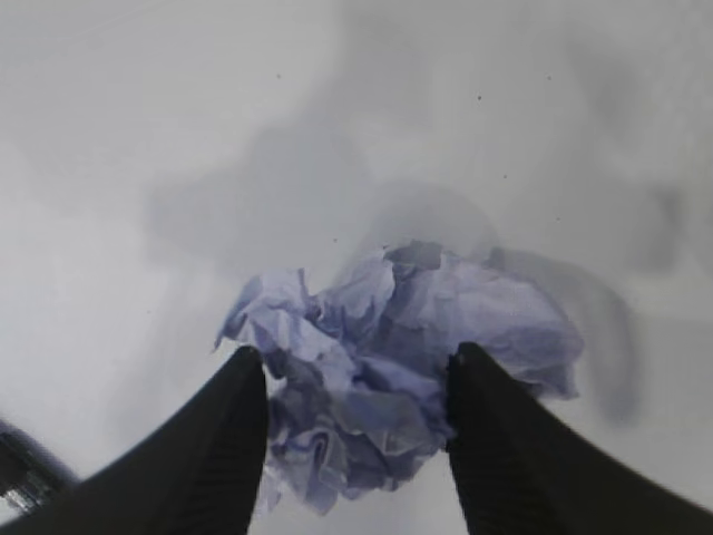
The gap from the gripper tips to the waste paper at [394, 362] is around 0.5 inches.
